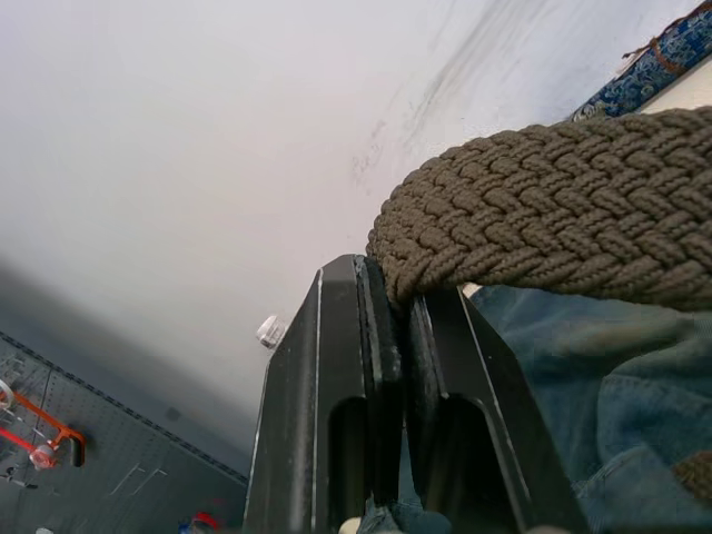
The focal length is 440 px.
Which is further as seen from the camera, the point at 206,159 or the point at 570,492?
the point at 206,159

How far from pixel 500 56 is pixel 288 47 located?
0.320 metres

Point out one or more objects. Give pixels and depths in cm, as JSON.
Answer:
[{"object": "braided belt", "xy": [557, 213], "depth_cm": 6.5}]

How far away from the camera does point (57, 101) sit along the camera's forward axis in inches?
31.79

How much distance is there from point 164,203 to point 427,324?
34.55 inches

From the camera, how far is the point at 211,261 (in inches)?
34.63

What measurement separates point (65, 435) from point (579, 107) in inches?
47.58

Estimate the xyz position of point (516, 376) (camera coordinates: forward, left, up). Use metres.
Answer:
(0.061, -0.023, -0.017)

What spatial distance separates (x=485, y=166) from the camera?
2.83 inches

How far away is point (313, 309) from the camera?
0.068 m

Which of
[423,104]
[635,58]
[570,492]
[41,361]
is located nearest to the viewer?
[570,492]

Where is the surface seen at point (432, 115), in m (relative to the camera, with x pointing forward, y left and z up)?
(0.666, -0.119, 0.222)

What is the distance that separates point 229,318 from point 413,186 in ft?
3.006

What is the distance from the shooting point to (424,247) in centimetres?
7.1

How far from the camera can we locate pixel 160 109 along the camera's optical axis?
2.538 ft

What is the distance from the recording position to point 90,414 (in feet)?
3.095

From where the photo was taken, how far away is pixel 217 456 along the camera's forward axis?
3.230 ft

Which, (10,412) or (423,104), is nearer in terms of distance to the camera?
(423,104)
